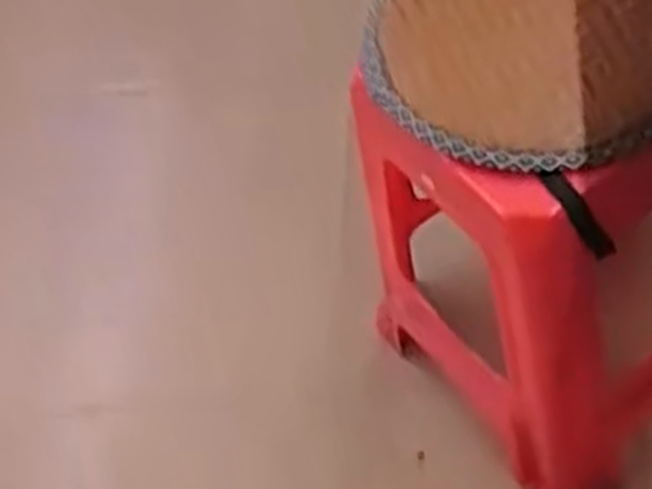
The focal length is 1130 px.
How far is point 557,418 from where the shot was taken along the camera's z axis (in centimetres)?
110.2

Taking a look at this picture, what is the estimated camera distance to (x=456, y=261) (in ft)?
4.133

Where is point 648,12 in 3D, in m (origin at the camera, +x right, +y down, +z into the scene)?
(0.264, -0.194, 0.917)

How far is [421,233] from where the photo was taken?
125.5 cm

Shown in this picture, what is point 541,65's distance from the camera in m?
1.009

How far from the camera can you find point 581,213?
0.899 metres

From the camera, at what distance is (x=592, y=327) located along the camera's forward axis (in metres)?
1.014

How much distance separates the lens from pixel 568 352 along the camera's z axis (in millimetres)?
1047

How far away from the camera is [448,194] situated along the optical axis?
3.149 feet

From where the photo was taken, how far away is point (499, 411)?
115.9 cm
